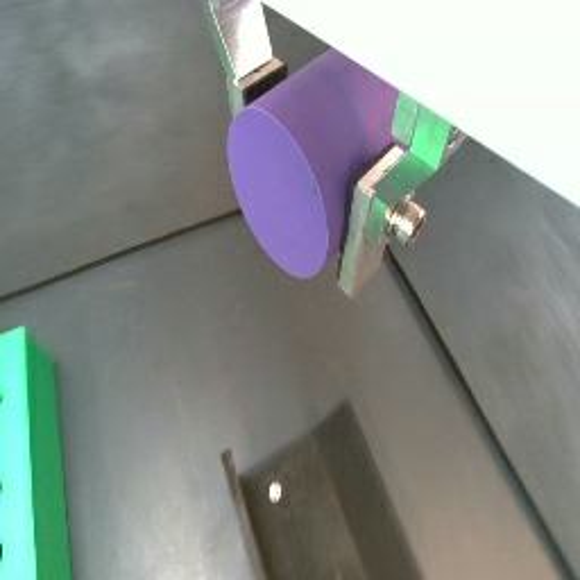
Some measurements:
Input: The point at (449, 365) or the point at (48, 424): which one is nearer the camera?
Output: the point at (48, 424)
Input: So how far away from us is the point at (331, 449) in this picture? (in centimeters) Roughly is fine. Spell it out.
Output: twenty-nine centimetres
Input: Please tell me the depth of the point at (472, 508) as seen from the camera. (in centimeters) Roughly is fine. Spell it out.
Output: twenty-nine centimetres
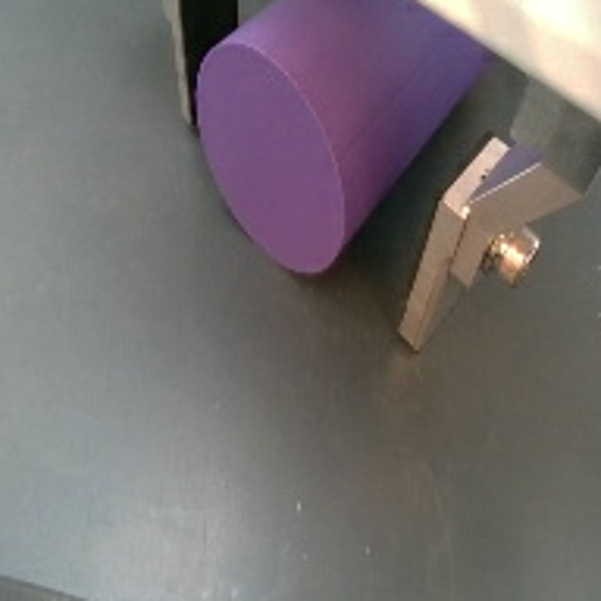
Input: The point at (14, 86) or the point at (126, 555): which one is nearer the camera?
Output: the point at (126, 555)
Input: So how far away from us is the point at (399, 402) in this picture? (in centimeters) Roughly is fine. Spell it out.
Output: twelve centimetres
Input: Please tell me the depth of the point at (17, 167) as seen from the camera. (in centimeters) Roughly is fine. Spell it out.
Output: sixteen centimetres
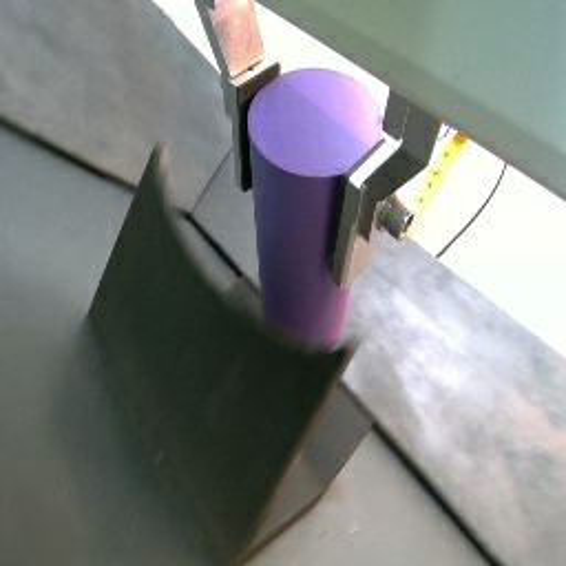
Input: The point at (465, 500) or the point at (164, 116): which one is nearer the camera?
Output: the point at (465, 500)
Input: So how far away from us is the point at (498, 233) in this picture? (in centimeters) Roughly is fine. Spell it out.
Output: fifty-two centimetres
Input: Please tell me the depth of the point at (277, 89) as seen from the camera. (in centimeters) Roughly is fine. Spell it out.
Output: thirteen centimetres
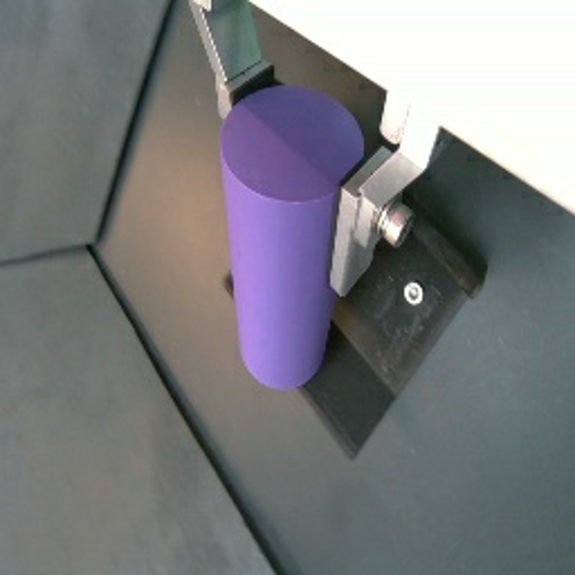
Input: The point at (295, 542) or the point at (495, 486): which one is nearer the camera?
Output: the point at (495, 486)
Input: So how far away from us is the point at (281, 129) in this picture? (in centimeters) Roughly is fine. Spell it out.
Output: thirteen centimetres
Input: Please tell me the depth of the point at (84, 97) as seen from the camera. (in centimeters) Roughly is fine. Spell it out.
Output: thirty-one centimetres
